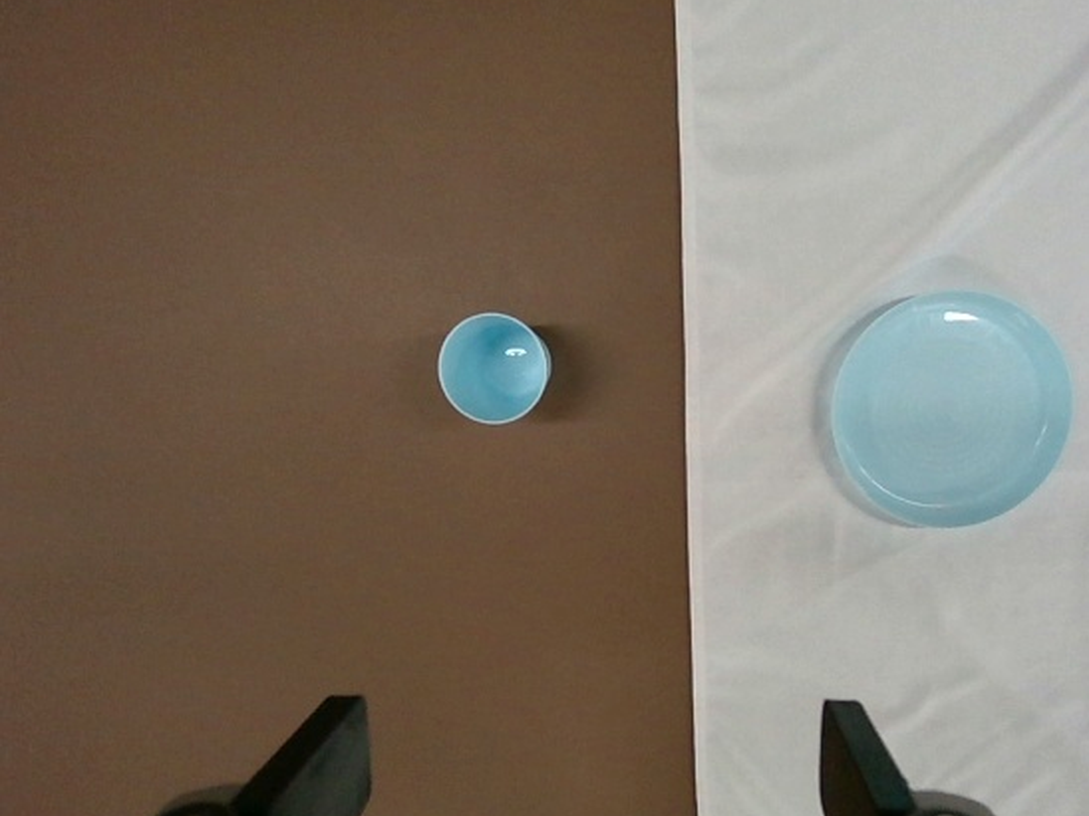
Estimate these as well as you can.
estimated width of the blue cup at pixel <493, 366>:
8.9 cm
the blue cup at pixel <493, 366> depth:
60.5 cm
